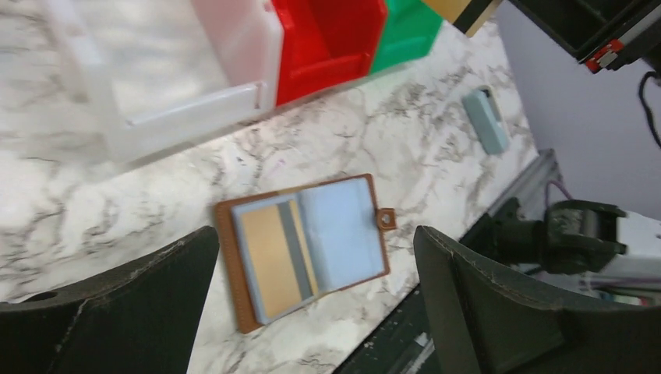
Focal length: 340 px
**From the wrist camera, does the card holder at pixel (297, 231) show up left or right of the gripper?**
Left, no doubt.

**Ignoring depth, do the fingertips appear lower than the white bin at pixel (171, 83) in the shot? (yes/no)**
Yes.

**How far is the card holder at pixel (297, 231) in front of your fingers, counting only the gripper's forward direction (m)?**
Close to 0.080 m.

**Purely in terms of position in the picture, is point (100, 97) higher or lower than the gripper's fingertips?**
Point (100, 97) is higher in the picture.

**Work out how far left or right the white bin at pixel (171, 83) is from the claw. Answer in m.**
For the white bin at pixel (171, 83): 0.113 m left.

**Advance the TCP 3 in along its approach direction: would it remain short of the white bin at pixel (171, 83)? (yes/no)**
Yes.

